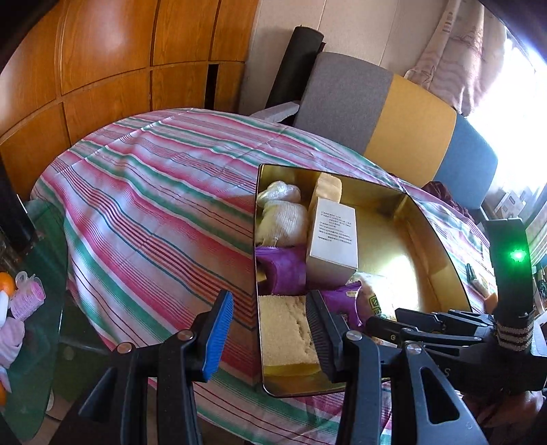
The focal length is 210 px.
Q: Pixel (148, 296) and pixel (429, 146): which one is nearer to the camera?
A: pixel (148, 296)
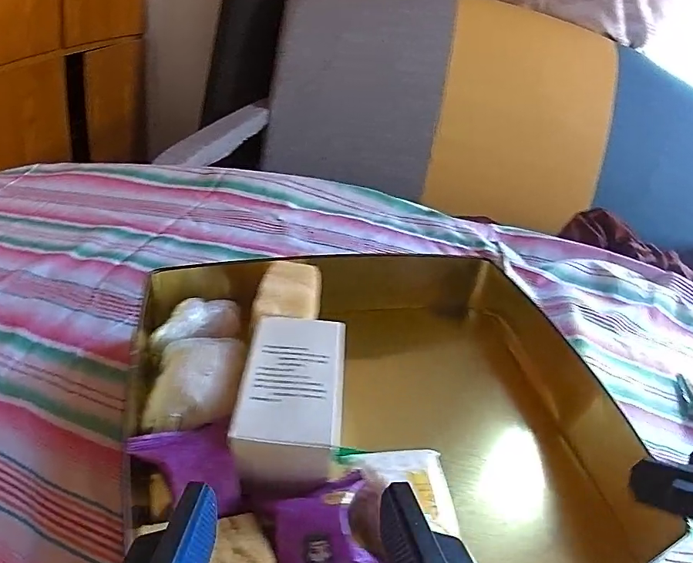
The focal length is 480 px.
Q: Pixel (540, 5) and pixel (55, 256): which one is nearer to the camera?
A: pixel (55, 256)
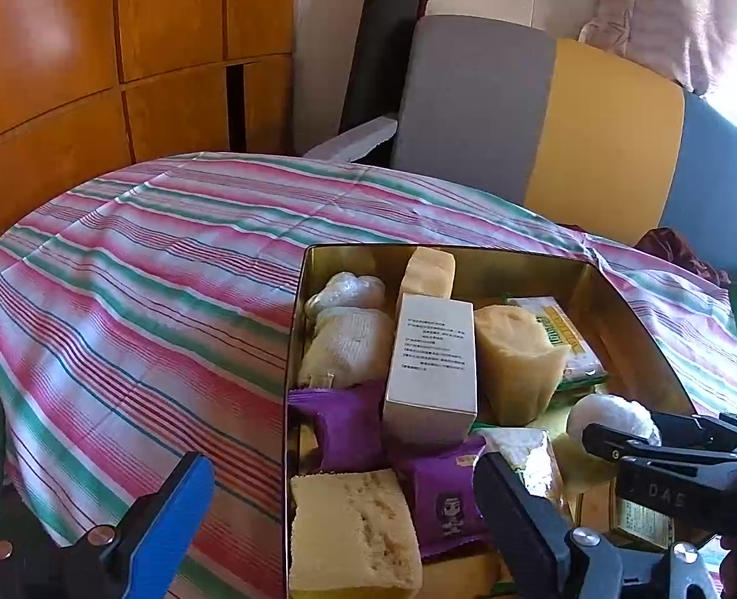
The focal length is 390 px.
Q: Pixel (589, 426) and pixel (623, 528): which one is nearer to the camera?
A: pixel (623, 528)
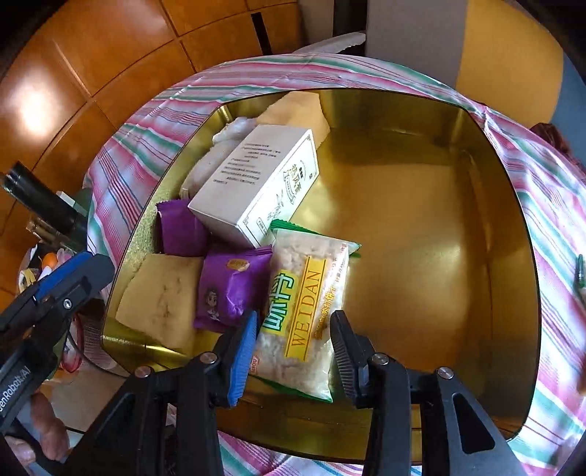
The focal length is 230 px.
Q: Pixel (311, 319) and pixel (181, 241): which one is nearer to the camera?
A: pixel (311, 319)
